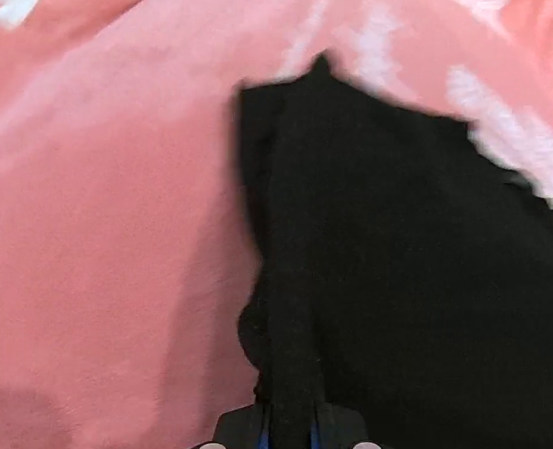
nearer item, the spot at pixel (316, 221) vs the spot at pixel (89, 398) = spot at pixel (89, 398)
the spot at pixel (297, 36) ↔ the spot at pixel (56, 260) distance (cm) = 23
depth of the spot at pixel (539, 249) (cm) = 19
depth of the spot at pixel (297, 36) (cm) = 26
